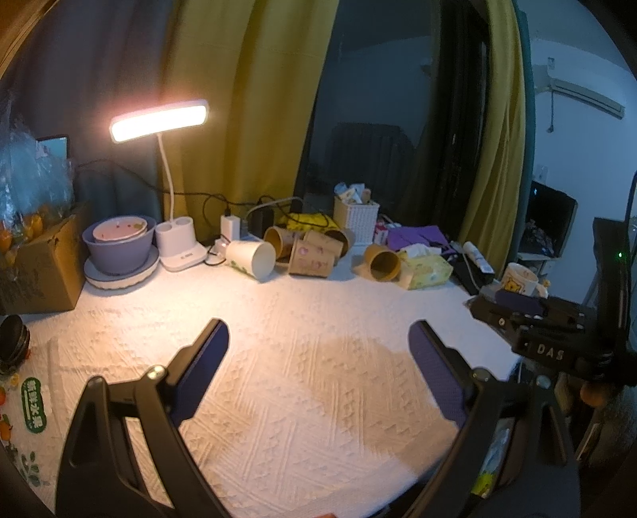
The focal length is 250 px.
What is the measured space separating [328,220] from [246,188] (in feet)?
0.767

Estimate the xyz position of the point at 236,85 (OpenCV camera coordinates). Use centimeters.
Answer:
(-17.2, -37.2, 40.6)

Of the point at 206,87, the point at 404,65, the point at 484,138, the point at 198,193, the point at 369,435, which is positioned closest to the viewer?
the point at 369,435

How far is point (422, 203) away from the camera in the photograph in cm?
118.9

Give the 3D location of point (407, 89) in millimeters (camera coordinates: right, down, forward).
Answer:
(412, -762, 853)

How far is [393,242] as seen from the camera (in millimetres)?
637

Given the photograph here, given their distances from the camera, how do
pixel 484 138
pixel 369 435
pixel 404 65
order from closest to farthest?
pixel 369 435 → pixel 404 65 → pixel 484 138

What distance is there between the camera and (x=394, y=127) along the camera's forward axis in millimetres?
902

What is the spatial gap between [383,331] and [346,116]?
0.733 m

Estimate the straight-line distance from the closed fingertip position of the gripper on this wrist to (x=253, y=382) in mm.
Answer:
185

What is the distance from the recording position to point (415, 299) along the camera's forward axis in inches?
18.20

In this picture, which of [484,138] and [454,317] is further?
[484,138]

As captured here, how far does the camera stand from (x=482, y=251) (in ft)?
3.335

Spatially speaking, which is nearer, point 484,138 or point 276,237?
point 276,237

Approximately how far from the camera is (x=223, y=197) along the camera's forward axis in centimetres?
52.6

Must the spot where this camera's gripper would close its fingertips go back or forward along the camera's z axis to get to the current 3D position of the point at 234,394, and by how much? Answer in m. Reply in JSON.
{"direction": "forward", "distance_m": 0.104}

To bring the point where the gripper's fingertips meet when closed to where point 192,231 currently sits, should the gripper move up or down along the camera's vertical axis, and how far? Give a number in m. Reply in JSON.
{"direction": "up", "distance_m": 0.095}

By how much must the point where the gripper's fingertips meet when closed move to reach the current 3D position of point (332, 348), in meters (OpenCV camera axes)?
(0.023, 0.093, 0.199)

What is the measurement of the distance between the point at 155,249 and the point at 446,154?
1.246 m

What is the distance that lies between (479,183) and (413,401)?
1.091 meters

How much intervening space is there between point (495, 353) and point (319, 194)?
670 millimetres

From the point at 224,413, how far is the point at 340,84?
3.063 feet

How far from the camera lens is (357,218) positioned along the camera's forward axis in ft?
2.066

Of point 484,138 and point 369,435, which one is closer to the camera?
point 369,435

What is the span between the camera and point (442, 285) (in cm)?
51.2

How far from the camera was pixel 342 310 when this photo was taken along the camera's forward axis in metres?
0.409

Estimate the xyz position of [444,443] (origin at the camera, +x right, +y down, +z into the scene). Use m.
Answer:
(0.147, 0.213, 0.191)
